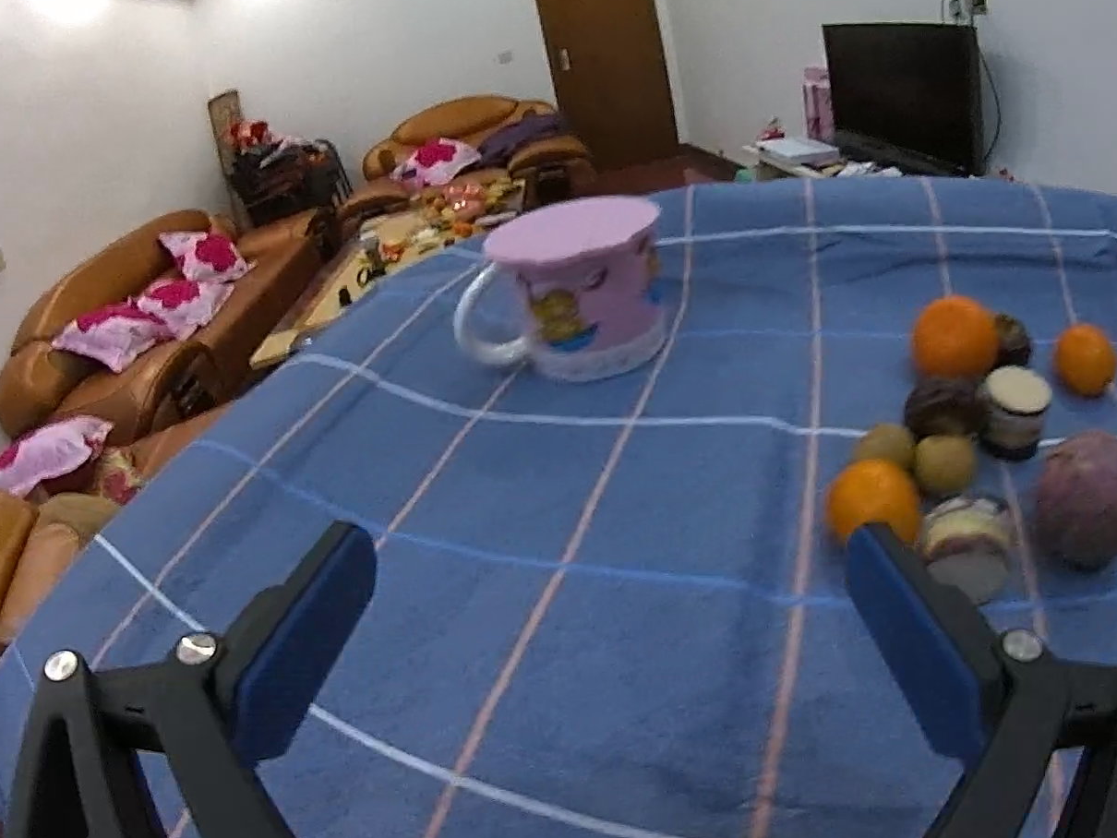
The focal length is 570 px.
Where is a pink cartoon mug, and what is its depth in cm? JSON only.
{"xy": [580, 262], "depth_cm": 28.5}
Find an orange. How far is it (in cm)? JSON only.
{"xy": [872, 491], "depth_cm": 17.7}
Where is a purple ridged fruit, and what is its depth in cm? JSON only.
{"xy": [1073, 528], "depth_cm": 14.0}
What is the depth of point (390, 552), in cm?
22.7
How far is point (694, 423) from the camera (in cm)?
27.1
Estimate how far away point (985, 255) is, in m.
0.31
